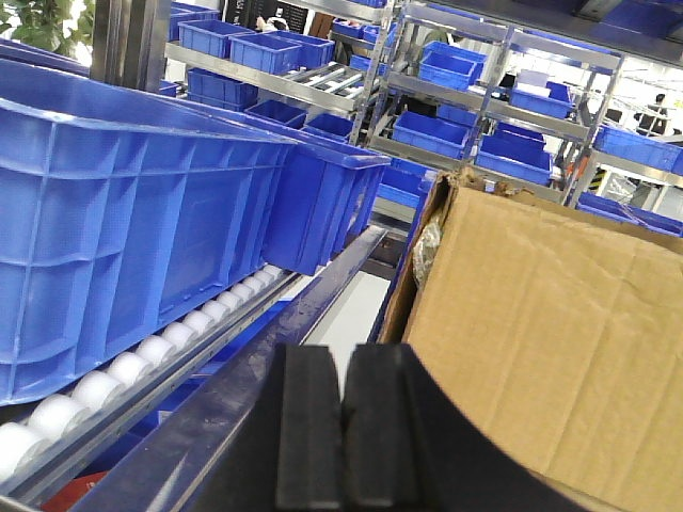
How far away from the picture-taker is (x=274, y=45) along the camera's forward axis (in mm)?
2831

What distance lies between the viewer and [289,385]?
0.316 feet

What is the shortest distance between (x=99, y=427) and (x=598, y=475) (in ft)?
1.032

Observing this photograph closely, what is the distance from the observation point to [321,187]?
26.70 inches

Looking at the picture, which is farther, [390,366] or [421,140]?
[421,140]

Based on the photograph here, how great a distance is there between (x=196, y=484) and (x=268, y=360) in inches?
5.62

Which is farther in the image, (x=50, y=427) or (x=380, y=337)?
(x=380, y=337)

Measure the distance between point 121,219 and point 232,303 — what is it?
0.798 feet

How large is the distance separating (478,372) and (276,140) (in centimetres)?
33.6

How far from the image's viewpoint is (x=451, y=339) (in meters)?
0.350

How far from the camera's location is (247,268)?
2.017ft

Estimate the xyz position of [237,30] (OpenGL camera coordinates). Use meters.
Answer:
(-0.545, 1.109, -2.854)

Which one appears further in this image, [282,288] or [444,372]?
[282,288]

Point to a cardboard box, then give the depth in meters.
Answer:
[545,352], 0.335 meters

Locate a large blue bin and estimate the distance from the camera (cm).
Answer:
(139, 224), 36.7 cm

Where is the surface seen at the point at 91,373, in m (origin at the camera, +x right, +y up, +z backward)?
(-0.169, -0.092, -0.365)

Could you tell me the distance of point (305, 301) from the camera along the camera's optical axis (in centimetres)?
55.3

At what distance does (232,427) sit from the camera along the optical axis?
319mm

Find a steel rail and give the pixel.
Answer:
(283,337)

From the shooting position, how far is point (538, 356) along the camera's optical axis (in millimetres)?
336
